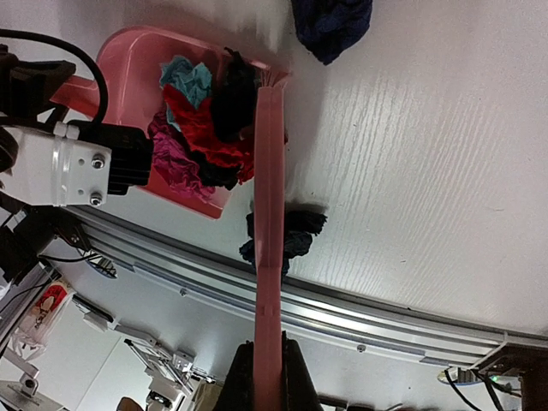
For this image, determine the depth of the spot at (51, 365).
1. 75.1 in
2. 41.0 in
2
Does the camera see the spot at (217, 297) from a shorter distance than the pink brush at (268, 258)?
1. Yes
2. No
2
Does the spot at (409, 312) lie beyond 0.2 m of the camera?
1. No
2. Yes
2
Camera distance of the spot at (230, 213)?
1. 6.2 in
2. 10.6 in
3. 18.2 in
2
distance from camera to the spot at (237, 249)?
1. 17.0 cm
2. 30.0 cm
2
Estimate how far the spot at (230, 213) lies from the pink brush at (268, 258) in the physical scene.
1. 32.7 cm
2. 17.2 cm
2
